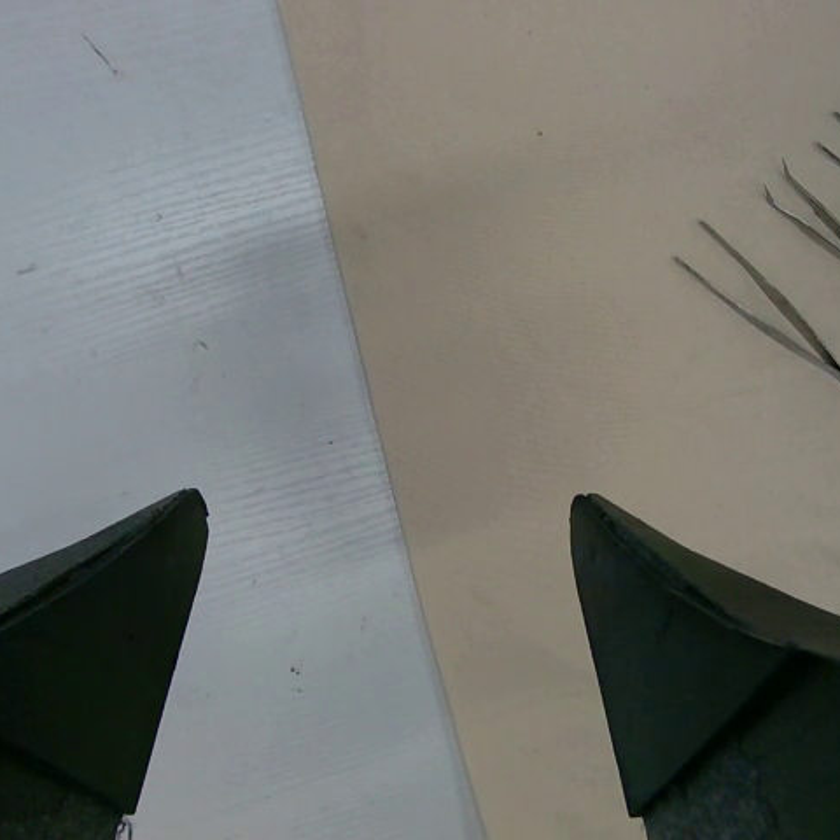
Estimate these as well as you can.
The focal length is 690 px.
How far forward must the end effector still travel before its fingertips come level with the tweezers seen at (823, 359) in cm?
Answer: 16.7
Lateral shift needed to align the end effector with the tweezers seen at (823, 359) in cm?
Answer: 21.0 to the right
